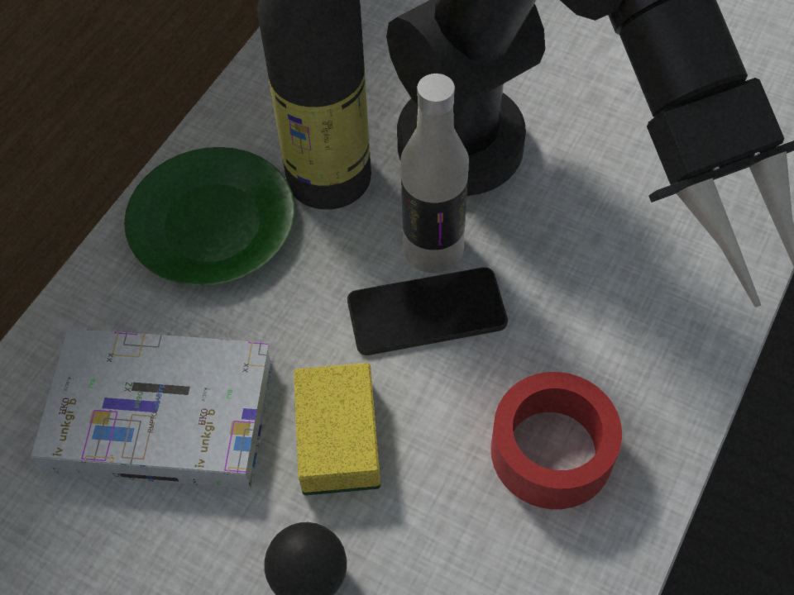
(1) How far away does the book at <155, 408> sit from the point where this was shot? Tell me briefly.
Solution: I'd estimate 95.0cm.
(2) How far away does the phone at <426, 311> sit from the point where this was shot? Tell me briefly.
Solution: I'd estimate 102.7cm.
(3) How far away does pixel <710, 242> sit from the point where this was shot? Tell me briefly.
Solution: I'd estimate 107.1cm.
